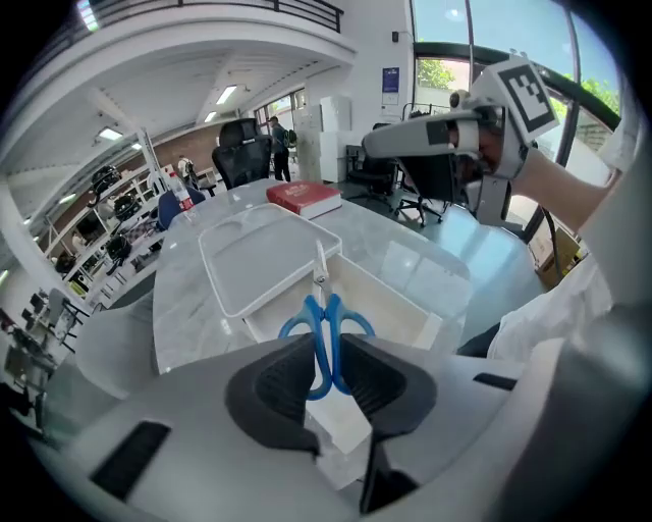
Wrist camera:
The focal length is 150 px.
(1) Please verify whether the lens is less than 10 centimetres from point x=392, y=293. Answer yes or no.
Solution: No.
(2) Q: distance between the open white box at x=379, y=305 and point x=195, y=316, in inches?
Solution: About 13.4 inches.
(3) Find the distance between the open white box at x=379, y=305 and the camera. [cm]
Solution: About 22.2 centimetres.
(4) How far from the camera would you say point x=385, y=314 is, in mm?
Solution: About 217 millimetres.
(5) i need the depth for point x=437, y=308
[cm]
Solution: About 23.3 centimetres.
